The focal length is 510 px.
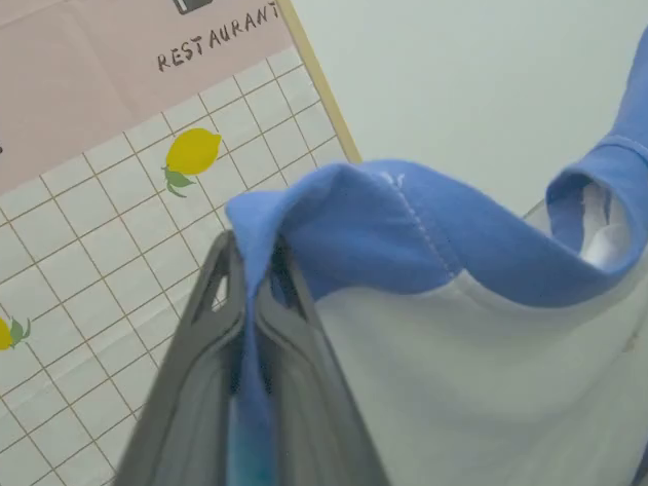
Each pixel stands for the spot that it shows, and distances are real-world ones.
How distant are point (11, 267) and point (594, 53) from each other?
4.124ft

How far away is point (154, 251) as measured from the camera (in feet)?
1.762

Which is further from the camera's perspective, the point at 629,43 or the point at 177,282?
the point at 629,43

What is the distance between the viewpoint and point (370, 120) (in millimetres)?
886

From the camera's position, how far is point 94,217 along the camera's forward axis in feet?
1.634

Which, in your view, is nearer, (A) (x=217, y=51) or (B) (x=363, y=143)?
(A) (x=217, y=51)

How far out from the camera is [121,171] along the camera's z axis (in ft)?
1.667

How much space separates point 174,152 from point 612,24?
1.143 metres

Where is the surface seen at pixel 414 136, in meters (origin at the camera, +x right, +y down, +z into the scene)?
(0.159, -0.196, 0.943)

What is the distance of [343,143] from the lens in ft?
2.170

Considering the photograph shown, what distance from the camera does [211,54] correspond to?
0.551 meters

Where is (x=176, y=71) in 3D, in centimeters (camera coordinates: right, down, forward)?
(-16.4, -19.3, 53.1)

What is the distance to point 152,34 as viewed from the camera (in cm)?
51.3

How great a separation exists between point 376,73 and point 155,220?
52.2cm

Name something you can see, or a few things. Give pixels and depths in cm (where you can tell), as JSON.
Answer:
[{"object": "white wall", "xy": [468, 13], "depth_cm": 98.9}, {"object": "garment", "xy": [499, 394]}]

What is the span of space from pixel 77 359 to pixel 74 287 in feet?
0.255

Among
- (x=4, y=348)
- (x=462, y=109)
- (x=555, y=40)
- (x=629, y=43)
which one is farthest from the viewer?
(x=629, y=43)

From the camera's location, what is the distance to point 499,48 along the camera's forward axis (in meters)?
1.041
